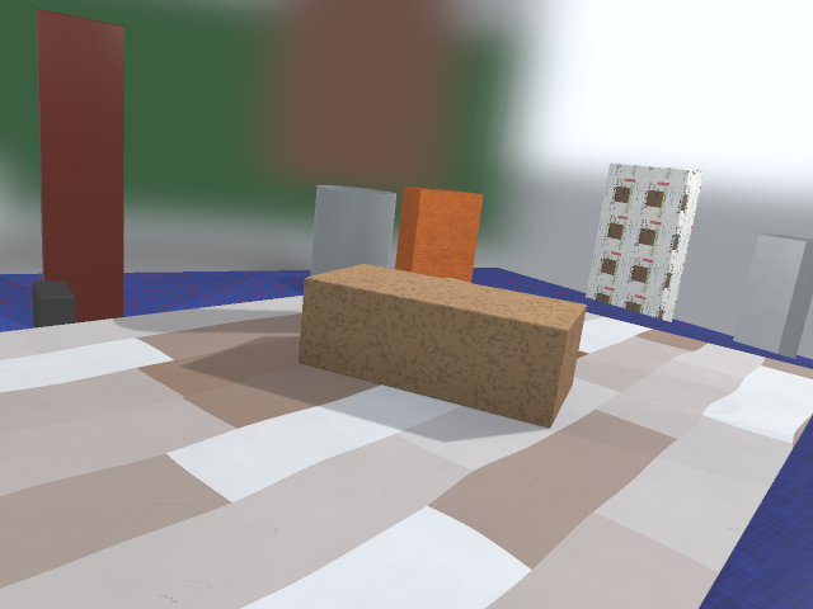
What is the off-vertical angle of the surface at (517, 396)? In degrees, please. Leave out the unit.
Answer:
0
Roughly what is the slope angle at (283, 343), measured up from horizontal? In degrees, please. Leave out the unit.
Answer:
0
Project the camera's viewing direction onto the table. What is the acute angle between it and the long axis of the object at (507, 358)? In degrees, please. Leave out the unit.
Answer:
68
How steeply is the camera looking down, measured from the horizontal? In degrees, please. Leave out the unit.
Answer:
13
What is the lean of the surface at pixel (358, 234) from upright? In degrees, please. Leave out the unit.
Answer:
0
